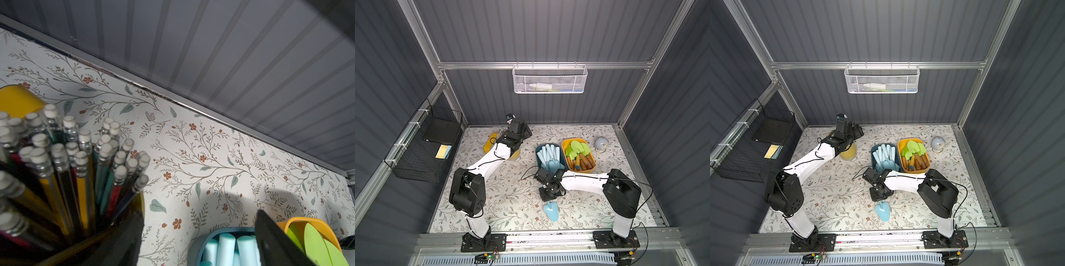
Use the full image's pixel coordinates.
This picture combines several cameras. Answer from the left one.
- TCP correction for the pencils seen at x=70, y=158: Left 3.5 inches; up 0.8 inches
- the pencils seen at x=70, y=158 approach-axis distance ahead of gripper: 1.0 inches
